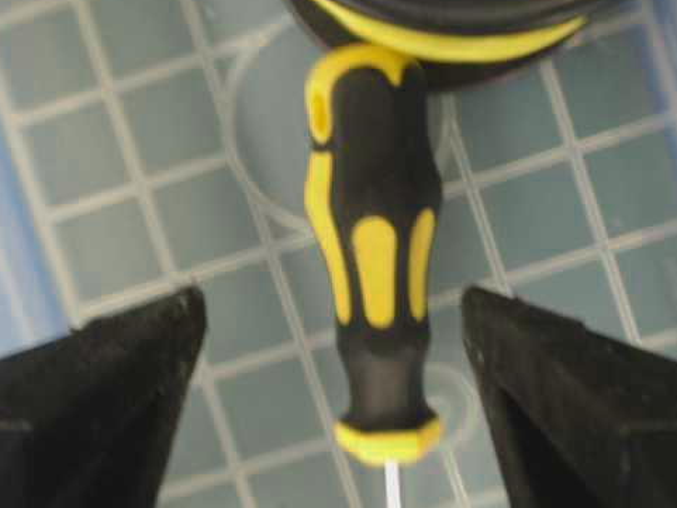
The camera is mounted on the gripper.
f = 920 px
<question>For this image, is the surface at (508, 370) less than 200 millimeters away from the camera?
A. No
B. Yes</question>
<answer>B</answer>
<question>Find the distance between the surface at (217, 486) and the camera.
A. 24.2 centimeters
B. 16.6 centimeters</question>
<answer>A</answer>
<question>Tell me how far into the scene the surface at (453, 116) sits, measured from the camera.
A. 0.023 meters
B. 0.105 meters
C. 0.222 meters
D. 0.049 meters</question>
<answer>C</answer>
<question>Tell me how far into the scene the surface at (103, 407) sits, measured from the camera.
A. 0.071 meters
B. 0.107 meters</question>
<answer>B</answer>
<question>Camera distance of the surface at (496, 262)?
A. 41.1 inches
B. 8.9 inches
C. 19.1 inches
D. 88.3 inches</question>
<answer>B</answer>
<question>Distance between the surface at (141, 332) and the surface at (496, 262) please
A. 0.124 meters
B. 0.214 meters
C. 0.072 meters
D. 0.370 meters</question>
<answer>A</answer>
